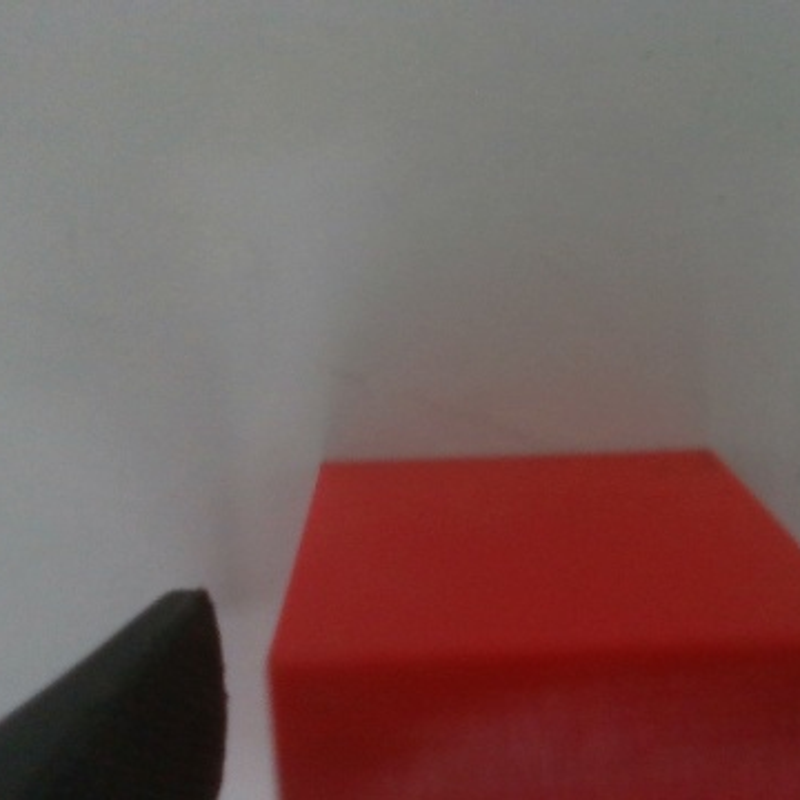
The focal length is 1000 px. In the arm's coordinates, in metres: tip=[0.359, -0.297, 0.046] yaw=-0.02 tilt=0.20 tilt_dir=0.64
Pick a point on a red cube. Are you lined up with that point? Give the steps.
Red cube: pixel (572, 634)
Where the gripper would land: (537, 662)
Error right in the image ≈ 0.001 m
Error up in the image ≈ 0.013 m
Image right, in the arm's axes = (cos(yaw), sin(yaw)) = (cos(-0.02), sin(-0.02)) = (1.000, -0.020)
Image up, in the arm's axes = (-sin(yaw), cos(yaw)) = (0.020, 1.000)
Move = error right × image right + error up × image up = 0.001 × (1.000, -0.020) + 0.013 × (0.020, 1.000) = (0.001, 0.013) m
New position = tip + move = (0.359, -0.297) + (0.001, 0.013) = (0.360, -0.284) m
Distance to move = √(0.001² + 0.013²) = 0.013 m
Lined up (within 0.02 m)? 0.013 < 0.02, so yes
